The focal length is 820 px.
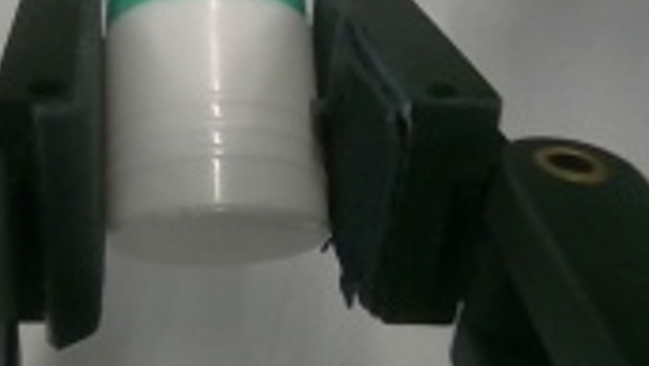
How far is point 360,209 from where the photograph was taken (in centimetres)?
8.5

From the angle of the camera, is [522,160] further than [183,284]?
No

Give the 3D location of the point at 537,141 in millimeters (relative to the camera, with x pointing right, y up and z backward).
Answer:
(19, 4, -83)

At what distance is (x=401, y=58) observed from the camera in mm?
81

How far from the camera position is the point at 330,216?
0.296ft

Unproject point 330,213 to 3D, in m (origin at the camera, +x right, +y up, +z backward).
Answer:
(0.000, -0.003, -0.090)

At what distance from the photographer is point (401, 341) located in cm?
15.3

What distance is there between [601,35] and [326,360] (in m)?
0.09

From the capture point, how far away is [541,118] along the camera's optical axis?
0.17 m

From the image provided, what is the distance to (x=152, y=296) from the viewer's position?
138mm

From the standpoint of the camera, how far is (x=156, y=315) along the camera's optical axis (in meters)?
0.14

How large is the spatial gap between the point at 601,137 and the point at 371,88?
4.30 inches

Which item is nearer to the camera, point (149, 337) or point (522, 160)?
point (522, 160)

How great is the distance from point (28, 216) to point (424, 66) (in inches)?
1.58

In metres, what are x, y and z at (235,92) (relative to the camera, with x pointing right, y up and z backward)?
(-0.009, 0.009, -0.080)

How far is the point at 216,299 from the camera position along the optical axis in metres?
0.14

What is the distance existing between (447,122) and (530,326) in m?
0.02

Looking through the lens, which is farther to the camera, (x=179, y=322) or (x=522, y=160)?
(x=179, y=322)

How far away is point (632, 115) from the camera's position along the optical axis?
18.2 centimetres

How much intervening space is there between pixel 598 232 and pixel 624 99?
0.389ft
